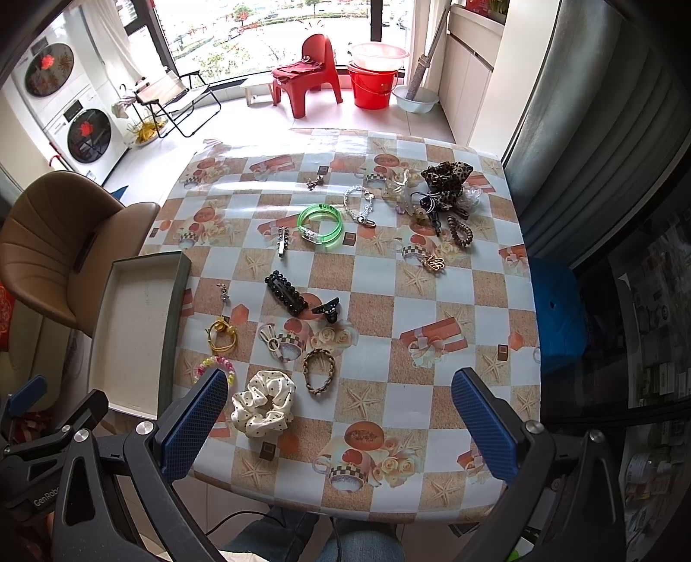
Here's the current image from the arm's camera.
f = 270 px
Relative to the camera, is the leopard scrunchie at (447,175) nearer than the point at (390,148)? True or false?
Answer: true
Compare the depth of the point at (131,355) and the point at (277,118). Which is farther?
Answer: The point at (277,118), it's more distant.
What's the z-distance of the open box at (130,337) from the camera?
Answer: 38.1 cm.
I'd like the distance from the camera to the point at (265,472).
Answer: Close to 29.9 cm.
